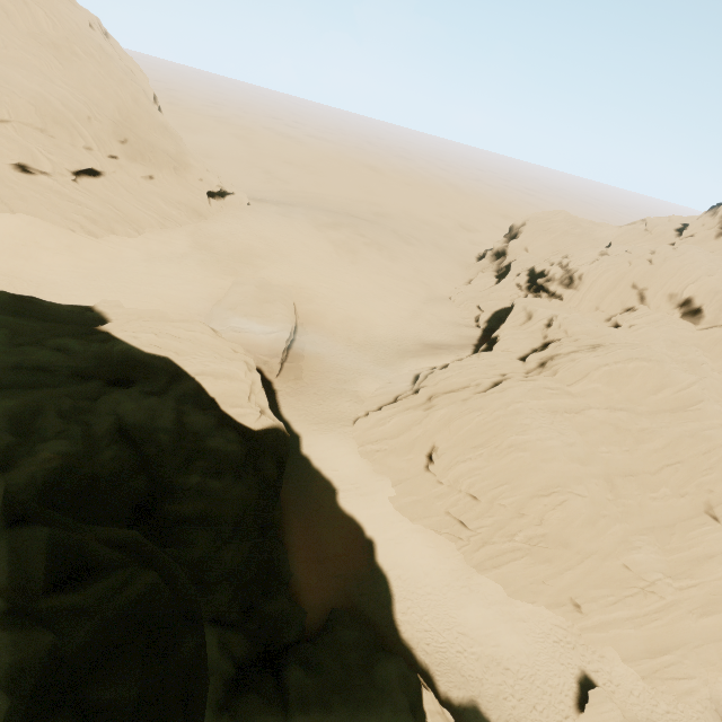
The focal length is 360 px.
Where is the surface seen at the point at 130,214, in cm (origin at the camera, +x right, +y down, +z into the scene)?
(-2652, -1679, 4150)

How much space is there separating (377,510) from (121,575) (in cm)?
2465

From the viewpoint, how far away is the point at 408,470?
1156 inches

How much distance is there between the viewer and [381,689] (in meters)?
18.2

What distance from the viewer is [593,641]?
25.8 meters

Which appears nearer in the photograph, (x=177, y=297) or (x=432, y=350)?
(x=177, y=297)

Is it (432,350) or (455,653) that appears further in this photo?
(432,350)

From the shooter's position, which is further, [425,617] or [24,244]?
[24,244]

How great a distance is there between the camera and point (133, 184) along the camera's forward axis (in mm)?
43000

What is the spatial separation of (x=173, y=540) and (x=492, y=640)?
22.3 meters

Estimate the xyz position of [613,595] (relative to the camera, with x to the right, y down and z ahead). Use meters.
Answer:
(18.29, 16.98, 26.19)

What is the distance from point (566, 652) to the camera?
990 inches

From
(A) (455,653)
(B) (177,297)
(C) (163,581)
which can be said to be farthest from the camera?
(B) (177,297)

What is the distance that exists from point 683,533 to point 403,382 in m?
24.4

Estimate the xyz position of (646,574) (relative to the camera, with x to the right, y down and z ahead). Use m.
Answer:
(19.62, 14.67, 24.77)

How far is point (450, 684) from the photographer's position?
22.0 m

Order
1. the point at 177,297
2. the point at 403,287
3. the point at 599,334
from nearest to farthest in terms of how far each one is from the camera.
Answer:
the point at 599,334 → the point at 177,297 → the point at 403,287

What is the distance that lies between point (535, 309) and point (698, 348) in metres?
15.5

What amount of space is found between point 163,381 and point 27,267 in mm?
29804

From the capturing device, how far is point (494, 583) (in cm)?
2664

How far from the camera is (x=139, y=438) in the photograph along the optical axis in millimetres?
16469

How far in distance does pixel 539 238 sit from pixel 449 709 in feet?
225

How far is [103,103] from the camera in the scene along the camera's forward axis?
40.8 m
